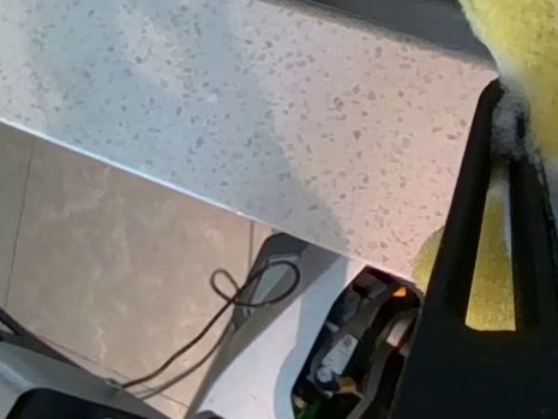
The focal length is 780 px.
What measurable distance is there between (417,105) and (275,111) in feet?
0.223

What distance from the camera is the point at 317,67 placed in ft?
1.123

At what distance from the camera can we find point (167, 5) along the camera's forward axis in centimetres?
37.4

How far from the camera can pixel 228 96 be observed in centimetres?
36.8

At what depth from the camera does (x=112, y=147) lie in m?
0.406

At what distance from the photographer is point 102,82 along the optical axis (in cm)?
40.2

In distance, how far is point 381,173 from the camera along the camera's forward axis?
33.8cm

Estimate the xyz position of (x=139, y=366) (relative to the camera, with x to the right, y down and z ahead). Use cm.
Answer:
(-25.2, 29.7, 162.2)

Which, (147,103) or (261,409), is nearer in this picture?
(147,103)

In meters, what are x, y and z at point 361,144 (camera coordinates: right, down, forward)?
(0.036, -0.028, 0.339)

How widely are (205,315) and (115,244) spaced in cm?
23.5

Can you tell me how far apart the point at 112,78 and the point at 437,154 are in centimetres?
16.8

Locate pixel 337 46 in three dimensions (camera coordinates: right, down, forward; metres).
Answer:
(0.025, -0.070, 0.335)

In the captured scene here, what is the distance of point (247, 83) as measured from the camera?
362 mm

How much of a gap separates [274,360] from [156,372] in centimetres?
48.9

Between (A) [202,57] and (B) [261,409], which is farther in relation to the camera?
(B) [261,409]

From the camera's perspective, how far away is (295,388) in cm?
116.0

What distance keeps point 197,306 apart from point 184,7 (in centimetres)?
120.8

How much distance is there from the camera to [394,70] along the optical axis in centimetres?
32.4
